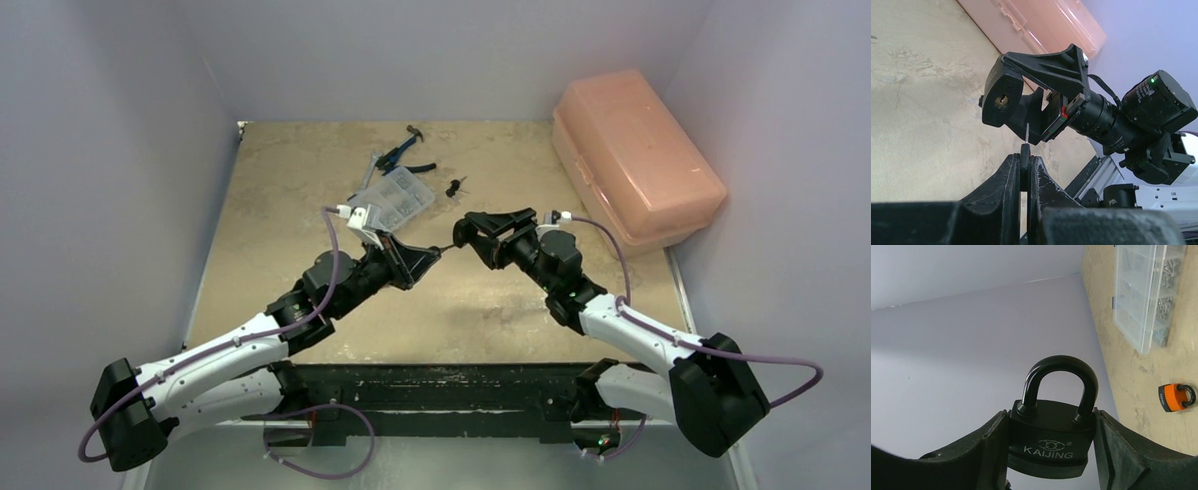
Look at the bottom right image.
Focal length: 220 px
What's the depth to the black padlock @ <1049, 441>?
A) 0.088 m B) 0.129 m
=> B
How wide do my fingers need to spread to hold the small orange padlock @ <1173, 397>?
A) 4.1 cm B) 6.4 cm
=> A
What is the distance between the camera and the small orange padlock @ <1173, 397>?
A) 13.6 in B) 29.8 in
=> A
